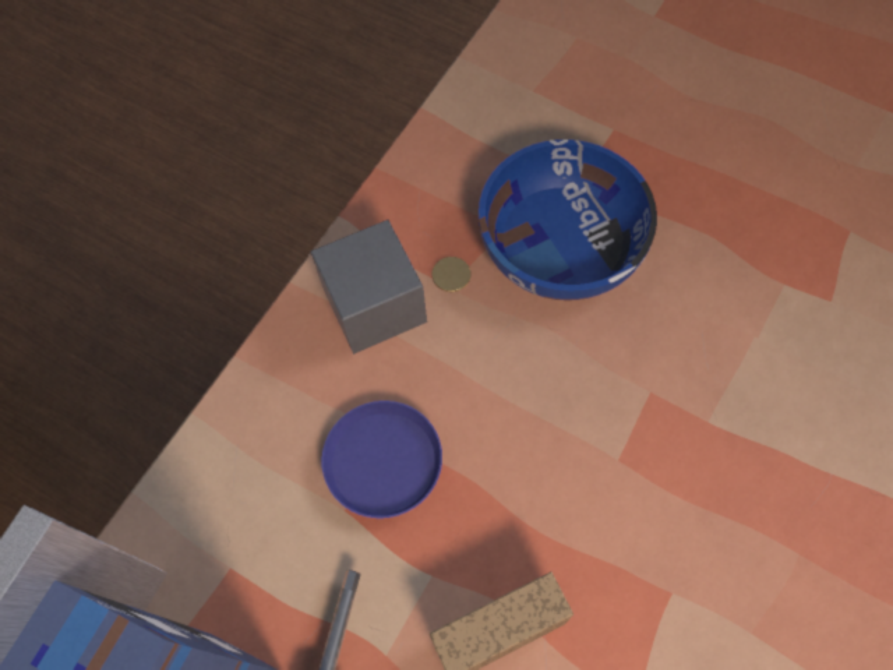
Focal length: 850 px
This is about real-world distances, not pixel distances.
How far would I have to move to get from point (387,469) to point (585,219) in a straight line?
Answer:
8.1 inches
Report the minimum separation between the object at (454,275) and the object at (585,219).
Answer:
0.7 inches
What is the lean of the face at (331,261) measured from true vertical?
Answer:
90 degrees
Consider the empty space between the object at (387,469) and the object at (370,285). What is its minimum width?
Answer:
1.5 inches
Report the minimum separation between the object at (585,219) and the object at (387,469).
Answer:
3.8 inches
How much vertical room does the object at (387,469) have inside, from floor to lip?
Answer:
0.4 inches
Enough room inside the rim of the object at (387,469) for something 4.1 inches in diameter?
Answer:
no
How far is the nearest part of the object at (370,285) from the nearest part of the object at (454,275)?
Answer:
0.6 inches
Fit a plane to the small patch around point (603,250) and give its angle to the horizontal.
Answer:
0 degrees
